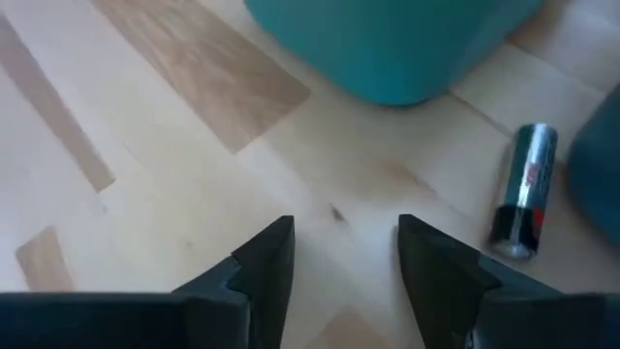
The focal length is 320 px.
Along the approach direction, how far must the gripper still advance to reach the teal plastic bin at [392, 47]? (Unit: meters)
0.013 meters.
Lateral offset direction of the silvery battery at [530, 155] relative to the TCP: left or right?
Right.
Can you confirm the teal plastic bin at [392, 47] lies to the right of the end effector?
Yes.
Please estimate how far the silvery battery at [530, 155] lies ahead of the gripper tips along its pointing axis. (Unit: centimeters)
1.2 centimeters.
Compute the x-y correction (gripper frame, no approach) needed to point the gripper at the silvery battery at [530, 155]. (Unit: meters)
0.068 meters right, 0.023 meters up.
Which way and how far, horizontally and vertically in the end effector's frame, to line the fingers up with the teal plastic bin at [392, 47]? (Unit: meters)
0.015 meters right, 0.059 meters up.
